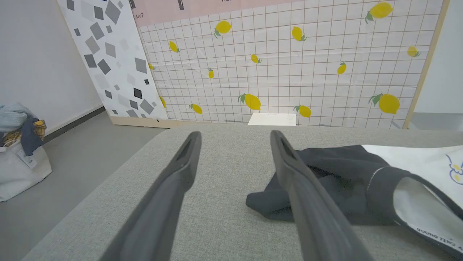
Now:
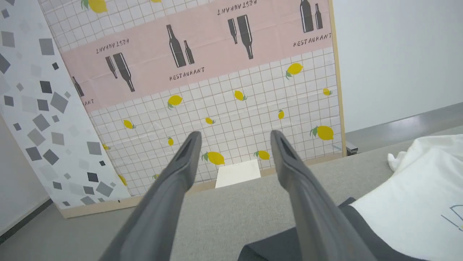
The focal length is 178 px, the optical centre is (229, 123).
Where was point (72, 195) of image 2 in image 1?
[120, 105]
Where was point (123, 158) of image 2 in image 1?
[165, 81]
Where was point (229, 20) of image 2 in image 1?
out of view
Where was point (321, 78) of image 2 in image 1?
[413, 30]
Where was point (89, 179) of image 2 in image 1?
[135, 94]
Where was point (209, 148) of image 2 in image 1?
[248, 90]
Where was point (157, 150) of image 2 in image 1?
[196, 80]
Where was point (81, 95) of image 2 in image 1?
[133, 7]
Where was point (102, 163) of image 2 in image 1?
[146, 81]
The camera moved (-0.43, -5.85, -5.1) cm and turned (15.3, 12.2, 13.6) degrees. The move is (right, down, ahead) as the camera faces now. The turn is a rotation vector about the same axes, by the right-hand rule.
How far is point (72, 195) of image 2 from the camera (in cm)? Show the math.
Match in image 1: (120, 105)
Lens distortion: too large to triangulate
Depth ≈ 112.9 cm
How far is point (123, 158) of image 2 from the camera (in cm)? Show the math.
Match in image 1: (165, 81)
Lens distortion: small
Without the rotation = (165, 81) rotated by (-15.3, -12.2, -13.6) degrees = (116, 150)
Shift in y = 150 − 158 = -8 px, too small to triangulate
Depth ≈ 103.2 cm
